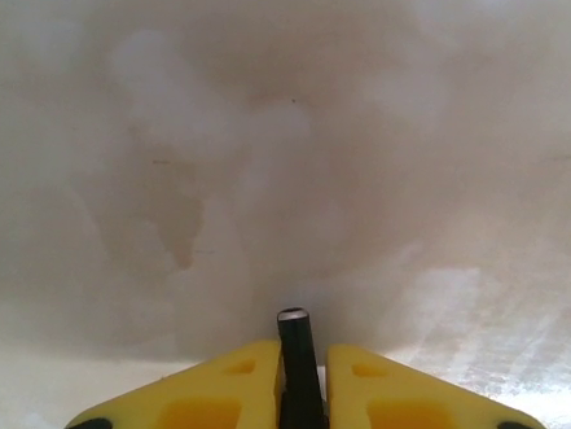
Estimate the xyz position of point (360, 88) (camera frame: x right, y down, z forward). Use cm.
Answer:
(1.3, -2.1, 8.3)

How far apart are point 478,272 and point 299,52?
0.051 meters

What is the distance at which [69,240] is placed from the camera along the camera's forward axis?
9.2 cm

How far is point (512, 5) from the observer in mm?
79

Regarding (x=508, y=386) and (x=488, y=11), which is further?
(x=508, y=386)

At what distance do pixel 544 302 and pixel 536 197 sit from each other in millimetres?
21

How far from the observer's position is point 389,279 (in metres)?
0.094

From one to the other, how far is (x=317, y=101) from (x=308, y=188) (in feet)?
0.049

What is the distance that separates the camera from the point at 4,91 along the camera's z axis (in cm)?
8.3

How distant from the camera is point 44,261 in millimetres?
93

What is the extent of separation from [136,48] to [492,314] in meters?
0.080

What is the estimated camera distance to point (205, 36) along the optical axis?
81mm

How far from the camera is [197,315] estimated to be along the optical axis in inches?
3.79

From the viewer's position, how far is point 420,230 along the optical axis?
0.299ft

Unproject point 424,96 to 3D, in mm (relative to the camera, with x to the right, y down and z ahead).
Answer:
(23, -20, 84)

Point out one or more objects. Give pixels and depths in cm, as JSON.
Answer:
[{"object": "earbud", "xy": [301, 403], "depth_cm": 8.9}, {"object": "mottled worktop", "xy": [440, 125], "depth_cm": 8.5}]
